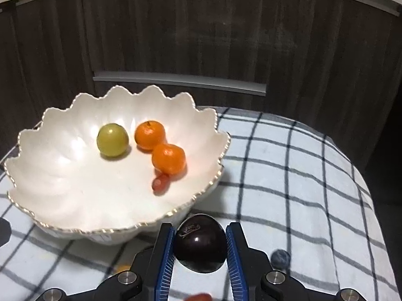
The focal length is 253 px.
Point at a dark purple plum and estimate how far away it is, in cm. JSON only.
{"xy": [199, 244], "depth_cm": 10.5}
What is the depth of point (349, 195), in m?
0.301
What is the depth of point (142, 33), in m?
0.674
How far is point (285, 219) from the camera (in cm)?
28.1
